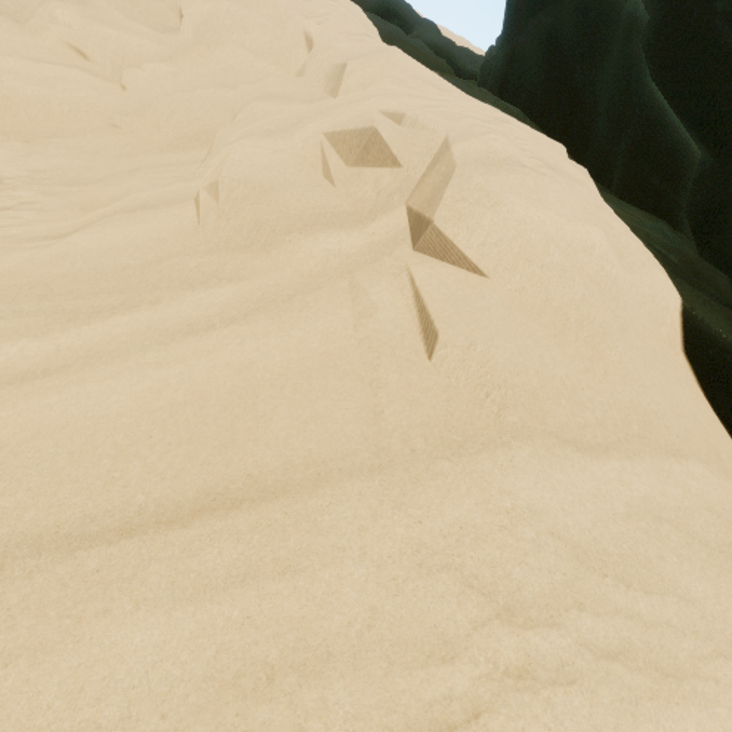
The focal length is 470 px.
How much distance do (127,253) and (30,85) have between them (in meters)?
4.20

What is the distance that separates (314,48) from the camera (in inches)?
225

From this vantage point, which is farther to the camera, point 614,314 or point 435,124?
point 435,124

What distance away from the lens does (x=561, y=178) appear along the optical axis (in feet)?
10.1

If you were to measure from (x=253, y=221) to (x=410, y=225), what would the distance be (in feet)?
3.66

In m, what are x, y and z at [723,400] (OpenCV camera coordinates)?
(2.31, 0.21, 3.03)

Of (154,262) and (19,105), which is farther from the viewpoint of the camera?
(19,105)

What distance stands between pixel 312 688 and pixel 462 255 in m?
2.08

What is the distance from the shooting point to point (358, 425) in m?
2.11

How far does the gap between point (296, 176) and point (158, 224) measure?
1216 mm

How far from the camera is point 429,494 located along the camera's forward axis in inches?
73.2

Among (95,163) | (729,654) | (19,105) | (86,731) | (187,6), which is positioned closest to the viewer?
(86,731)

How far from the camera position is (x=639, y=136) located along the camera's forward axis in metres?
8.84

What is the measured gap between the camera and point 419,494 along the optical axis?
1862mm

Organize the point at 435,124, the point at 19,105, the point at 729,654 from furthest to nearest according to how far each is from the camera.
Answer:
the point at 19,105
the point at 435,124
the point at 729,654

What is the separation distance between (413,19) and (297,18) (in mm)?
23673

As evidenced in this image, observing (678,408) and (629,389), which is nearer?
(629,389)

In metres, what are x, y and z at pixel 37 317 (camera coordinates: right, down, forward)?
(-2.06, -0.32, 2.99)

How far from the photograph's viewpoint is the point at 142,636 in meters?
1.60

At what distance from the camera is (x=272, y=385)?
238 centimetres

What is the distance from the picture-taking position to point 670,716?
1479 millimetres

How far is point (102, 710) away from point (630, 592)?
174cm

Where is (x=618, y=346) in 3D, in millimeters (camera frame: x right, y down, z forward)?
(1380, -112, 2554)
